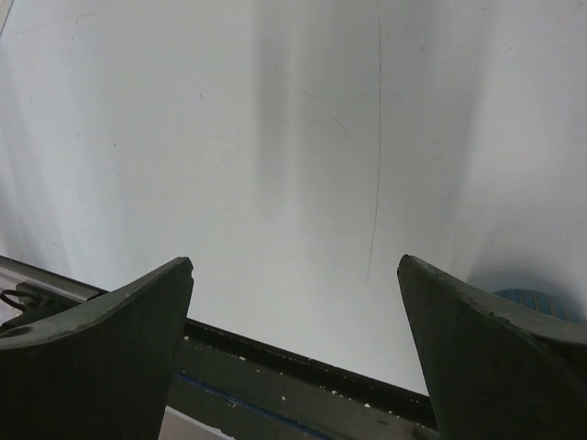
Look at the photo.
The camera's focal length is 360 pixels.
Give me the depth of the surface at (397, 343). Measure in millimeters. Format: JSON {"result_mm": 290}
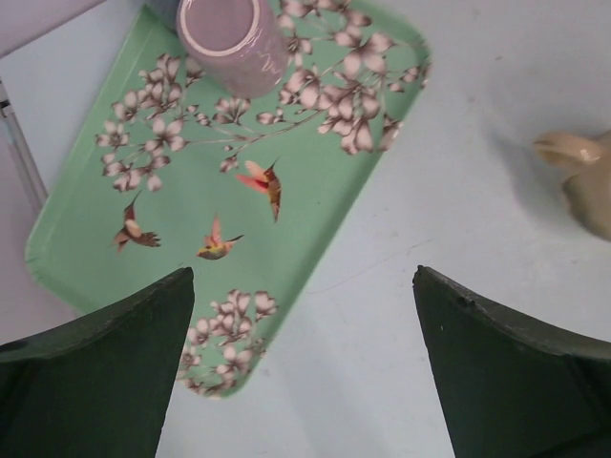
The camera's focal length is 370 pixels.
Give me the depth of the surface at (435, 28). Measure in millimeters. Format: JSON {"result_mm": 376}
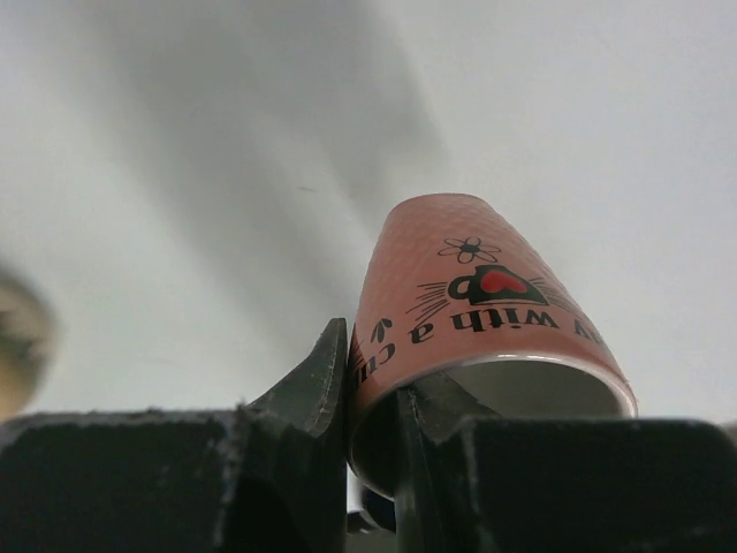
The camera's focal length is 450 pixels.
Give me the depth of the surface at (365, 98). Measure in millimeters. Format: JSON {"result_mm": 224}
